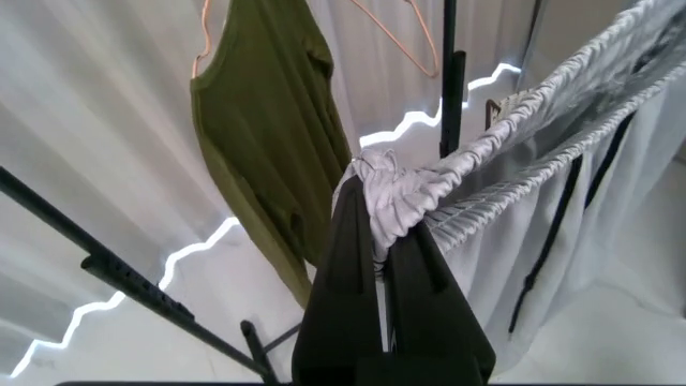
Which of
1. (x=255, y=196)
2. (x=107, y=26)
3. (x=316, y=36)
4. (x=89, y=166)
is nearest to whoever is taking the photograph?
(x=255, y=196)

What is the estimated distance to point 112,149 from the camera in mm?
1021

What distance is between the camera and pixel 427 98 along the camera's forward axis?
5.308ft

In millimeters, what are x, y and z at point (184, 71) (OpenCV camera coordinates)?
(-448, -358, 1005)

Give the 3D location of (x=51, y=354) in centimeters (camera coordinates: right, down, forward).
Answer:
(-103.4, 57.7, 123.9)

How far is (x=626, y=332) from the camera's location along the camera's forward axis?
95.8 cm

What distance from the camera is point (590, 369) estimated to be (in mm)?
920

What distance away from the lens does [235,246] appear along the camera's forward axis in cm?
140.3

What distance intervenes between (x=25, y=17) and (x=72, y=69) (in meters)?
0.127

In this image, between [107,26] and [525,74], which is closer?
[107,26]

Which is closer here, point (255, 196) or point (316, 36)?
point (255, 196)

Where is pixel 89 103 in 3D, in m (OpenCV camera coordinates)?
(-0.668, -0.243, 0.921)

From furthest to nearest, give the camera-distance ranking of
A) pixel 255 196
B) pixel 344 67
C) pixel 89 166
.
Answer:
pixel 344 67 > pixel 89 166 > pixel 255 196

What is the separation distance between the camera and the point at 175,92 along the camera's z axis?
40.31 inches

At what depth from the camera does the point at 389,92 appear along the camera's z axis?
147.7 centimetres

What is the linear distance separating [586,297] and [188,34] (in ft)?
4.564

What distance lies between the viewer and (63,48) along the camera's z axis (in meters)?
0.827

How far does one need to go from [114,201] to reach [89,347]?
56.5 centimetres

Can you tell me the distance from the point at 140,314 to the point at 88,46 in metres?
0.923

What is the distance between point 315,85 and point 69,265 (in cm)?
110.9

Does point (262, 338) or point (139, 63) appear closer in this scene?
point (139, 63)

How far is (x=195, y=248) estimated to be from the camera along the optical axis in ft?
4.605

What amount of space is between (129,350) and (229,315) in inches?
14.44
